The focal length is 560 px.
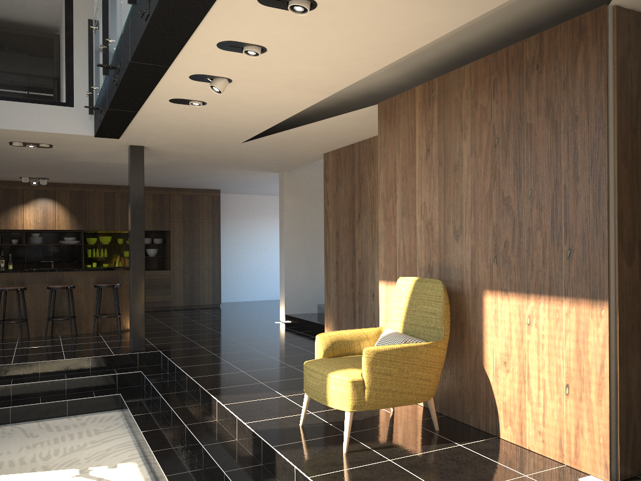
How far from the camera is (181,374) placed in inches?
241

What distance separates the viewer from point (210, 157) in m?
8.29

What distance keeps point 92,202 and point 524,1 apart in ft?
32.6

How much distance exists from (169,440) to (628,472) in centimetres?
357

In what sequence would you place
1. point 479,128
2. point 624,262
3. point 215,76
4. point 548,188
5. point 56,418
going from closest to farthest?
point 624,262 → point 548,188 → point 479,128 → point 215,76 → point 56,418

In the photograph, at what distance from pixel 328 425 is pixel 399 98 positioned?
9.28ft

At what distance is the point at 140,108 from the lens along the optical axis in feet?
17.3

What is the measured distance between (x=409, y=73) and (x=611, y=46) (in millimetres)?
2413

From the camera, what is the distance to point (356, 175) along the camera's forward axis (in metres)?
7.19

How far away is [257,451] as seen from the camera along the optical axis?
3971 millimetres

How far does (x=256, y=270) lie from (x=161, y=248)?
8.05ft

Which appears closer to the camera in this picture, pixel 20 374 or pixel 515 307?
pixel 515 307

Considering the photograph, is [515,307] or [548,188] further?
[515,307]

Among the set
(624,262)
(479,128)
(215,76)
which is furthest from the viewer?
(215,76)

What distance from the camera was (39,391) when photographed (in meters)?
6.38

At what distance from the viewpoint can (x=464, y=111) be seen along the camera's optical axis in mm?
4169

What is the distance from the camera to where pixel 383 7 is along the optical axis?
315 cm

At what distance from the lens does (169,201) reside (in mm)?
12311

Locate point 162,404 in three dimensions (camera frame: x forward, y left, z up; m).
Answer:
(5.69, 1.62, -1.60)

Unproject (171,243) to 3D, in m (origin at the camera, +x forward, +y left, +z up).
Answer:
(12.30, 3.29, 0.09)

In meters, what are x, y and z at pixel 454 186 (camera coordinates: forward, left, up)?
(4.27, -1.03, 0.47)

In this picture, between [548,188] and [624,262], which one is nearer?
[624,262]

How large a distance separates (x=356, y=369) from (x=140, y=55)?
2.63 metres
